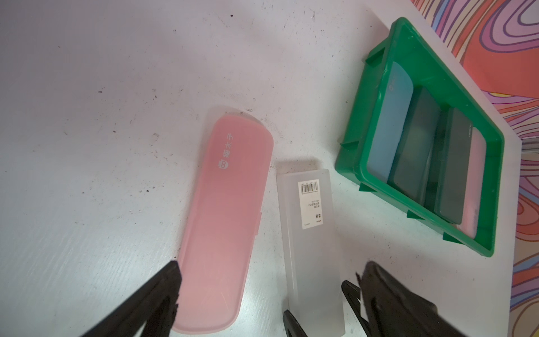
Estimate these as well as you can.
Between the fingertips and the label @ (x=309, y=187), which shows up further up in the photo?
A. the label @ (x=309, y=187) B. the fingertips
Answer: A
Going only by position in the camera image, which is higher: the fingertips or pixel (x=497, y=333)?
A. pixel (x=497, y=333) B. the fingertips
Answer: B
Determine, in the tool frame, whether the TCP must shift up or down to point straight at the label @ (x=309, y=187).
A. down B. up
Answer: A
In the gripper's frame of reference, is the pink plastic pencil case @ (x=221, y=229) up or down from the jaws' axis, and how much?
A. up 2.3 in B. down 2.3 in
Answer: B
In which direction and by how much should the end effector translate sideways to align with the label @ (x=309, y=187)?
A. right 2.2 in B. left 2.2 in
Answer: A
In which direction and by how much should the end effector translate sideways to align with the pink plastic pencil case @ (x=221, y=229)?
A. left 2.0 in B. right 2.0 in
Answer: A
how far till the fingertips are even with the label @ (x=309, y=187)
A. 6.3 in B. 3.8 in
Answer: A
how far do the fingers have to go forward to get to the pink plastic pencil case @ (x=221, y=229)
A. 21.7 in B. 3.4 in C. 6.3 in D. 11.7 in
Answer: B
